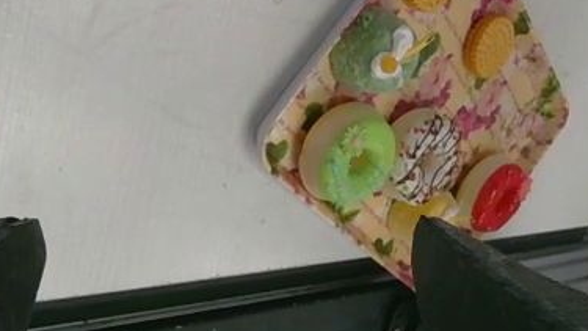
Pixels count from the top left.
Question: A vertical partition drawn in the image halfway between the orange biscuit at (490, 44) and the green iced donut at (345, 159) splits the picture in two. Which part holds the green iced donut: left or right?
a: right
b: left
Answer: b

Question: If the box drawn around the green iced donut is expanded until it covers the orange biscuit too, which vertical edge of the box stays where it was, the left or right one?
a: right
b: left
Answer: b

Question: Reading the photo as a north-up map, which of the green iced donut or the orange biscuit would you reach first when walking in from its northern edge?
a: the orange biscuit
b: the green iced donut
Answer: a

